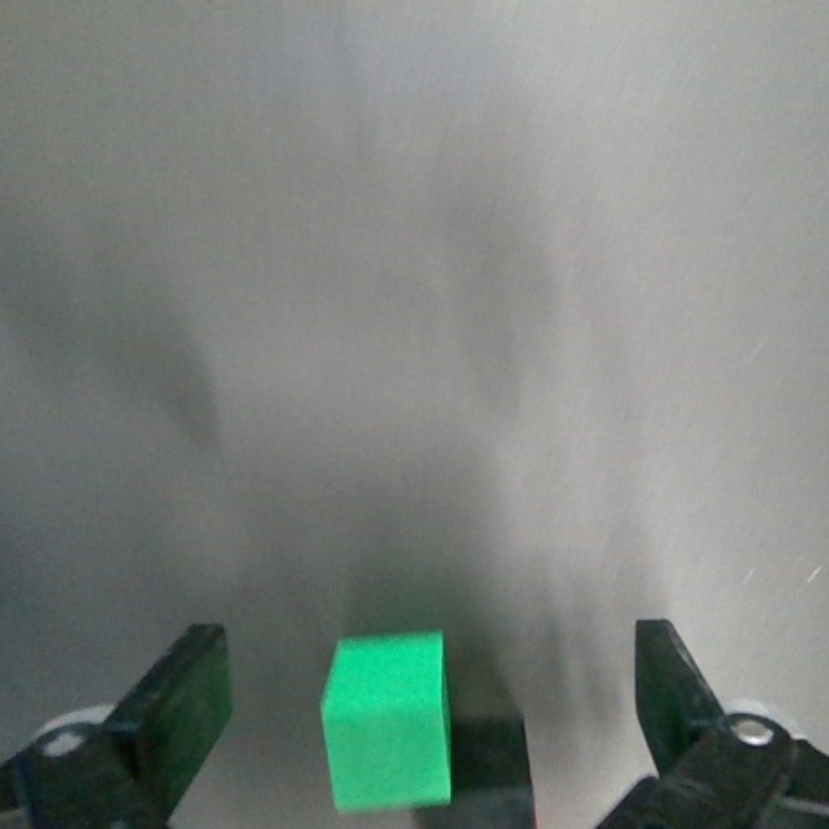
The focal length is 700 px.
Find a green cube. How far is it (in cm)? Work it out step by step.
Position in the image: (386, 694)
Edges: (324, 726), (448, 717)
Apparent size = √((448 − 324)² + (726 − 717)²) = 124 px
Actual size ≈ 3.4 cm
Depth = focal length × actual size ÷ apparent size = 700 × 3.4 ÷ 124 = 19.2 cm
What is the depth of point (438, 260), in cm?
21.0
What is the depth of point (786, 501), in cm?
23.1
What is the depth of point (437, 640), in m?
0.230
